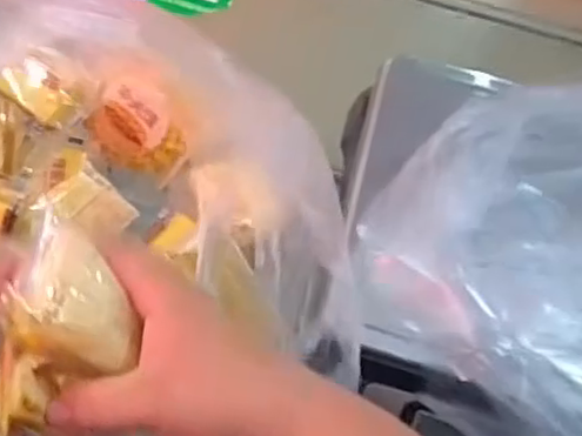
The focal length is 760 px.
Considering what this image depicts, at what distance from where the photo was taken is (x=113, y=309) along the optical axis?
1.176ft

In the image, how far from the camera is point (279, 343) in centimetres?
48.4

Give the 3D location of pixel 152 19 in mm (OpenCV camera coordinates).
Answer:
(-102, -145, 547)

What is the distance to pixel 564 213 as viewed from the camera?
1.841 ft

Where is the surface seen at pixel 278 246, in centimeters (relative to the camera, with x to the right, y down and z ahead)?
(-1.1, 1.8, 49.9)

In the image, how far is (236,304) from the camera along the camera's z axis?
499mm

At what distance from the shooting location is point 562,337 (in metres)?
0.462

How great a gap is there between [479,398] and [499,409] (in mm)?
11

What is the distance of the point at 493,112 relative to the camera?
1.622 feet

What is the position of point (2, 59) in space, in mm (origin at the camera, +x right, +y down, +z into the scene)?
(-219, -122, 550)

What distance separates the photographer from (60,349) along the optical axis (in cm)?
34.2

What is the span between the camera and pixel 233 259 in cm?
50.5

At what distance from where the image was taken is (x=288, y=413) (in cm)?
34.4

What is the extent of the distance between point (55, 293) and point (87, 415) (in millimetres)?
58
